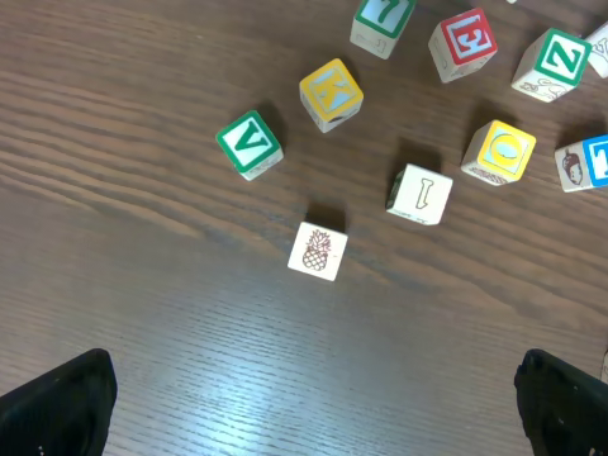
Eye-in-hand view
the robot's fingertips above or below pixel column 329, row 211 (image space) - below
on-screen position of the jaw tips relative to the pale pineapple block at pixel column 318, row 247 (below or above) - below
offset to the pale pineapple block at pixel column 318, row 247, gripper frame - 0.4 cm right, then 4.9 cm down, then 15.1 cm forward
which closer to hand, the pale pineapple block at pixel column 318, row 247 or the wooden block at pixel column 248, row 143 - the pale pineapple block
